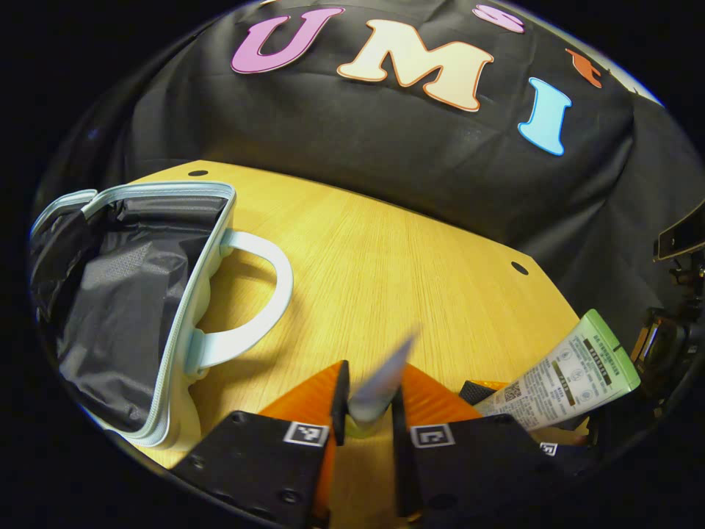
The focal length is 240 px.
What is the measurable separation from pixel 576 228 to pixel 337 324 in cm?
78.0

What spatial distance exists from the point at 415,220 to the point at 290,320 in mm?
404

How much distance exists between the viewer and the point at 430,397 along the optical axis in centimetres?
8.5

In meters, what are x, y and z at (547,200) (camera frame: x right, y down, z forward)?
(0.527, -0.206, 0.457)

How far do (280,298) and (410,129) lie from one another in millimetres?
477

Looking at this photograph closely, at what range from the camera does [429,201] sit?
524 millimetres

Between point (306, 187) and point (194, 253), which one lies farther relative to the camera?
point (306, 187)

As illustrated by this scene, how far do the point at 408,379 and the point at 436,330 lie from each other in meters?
0.140

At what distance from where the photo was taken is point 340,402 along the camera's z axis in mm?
87

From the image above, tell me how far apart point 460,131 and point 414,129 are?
104 mm

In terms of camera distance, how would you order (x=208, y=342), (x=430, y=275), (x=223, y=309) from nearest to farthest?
(x=208, y=342)
(x=223, y=309)
(x=430, y=275)

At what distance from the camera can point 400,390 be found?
3.77 inches

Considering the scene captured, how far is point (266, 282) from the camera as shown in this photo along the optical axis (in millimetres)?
231

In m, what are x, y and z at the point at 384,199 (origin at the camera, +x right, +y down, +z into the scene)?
(0.074, -0.177, 0.539)

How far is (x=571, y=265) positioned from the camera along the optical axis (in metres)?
0.540

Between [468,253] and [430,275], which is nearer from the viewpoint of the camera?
[430,275]

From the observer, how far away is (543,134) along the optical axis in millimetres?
347

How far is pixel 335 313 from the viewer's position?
0.222 meters

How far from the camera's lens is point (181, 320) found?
0.099m

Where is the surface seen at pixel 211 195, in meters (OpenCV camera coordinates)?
(-0.166, -0.091, 0.229)

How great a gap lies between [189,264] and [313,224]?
0.207 meters

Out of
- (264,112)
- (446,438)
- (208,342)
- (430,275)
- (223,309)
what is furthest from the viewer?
(264,112)

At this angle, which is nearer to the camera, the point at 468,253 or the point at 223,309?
the point at 223,309
